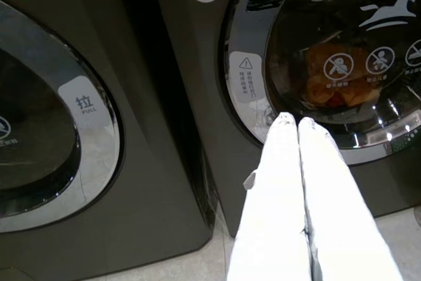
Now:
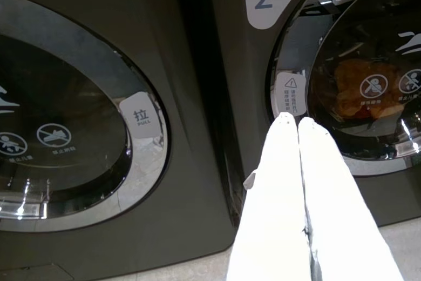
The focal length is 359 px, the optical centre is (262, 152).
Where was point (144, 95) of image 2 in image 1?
[85, 80]
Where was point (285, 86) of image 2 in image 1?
[239, 67]
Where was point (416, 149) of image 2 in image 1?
[389, 137]
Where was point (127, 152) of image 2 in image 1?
[77, 144]
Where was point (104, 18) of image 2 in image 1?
out of view
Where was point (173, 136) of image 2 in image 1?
[124, 126]
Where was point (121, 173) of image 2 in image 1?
[72, 167]
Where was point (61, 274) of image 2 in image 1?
[23, 278]
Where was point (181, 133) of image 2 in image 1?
[133, 123]
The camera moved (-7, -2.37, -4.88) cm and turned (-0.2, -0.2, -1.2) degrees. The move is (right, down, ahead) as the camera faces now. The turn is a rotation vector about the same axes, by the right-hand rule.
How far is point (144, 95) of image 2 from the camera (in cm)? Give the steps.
In image 1: (85, 80)
Lens distortion: small
Corrected for the turn = (85, 80) rotated by (0.2, 0.2, 1.2) degrees = (88, 75)
Parallax in x = 88 − 144 = -56 px
Pixels from centre = 88 − 262 = -174 px
Depth = (focal length × move right − pixels from centre × move ahead) ÷ parallax = (359 × (-7) − (-174) × (-4.88)) ÷ (-56) = (-2513 − 849.12) ÷ (-56) = -3362.12 ÷ (-56) = 60.0 cm
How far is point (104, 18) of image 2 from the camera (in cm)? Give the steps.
In image 1: out of view, so can't triangulate
Depth ≈ 49.3 cm
